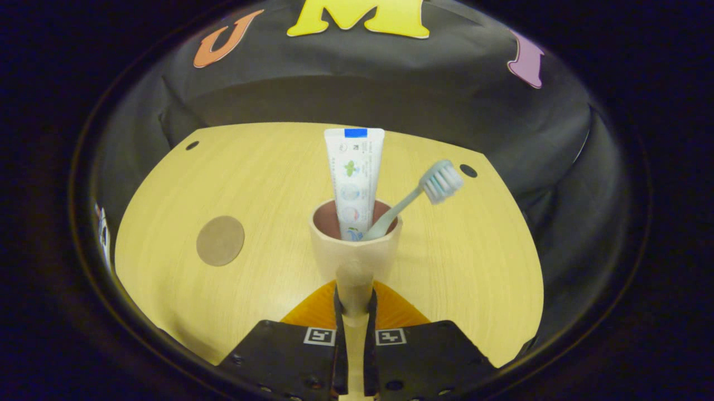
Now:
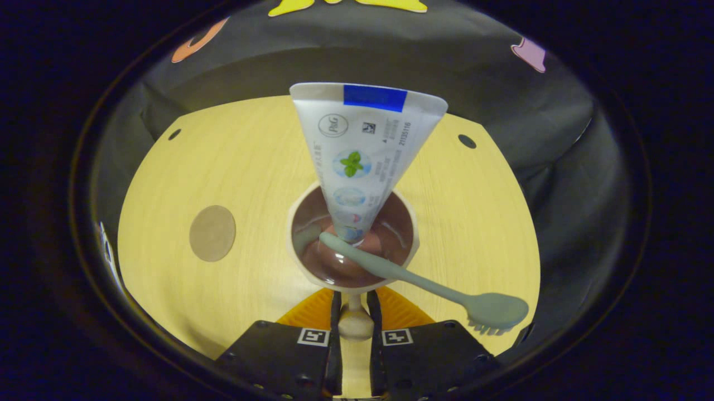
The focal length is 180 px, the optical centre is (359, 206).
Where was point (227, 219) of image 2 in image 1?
[237, 229]
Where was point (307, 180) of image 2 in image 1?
[316, 201]
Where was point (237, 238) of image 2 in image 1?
[244, 247]
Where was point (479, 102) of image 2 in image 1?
[480, 131]
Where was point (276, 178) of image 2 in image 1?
[288, 197]
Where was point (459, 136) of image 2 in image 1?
[461, 165]
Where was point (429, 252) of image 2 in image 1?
[428, 273]
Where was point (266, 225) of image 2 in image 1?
[274, 238]
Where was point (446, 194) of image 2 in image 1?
[446, 218]
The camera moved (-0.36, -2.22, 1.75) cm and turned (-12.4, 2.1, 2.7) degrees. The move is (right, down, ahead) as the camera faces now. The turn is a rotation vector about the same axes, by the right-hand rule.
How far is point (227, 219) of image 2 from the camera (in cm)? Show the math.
Same point in image 1: (237, 229)
Lens distortion: too large to triangulate
Estimated depth ≈ 21.8 cm
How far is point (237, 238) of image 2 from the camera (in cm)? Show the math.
Same point in image 1: (244, 247)
Lens distortion: too large to triangulate
Estimated depth ≈ 21.1 cm
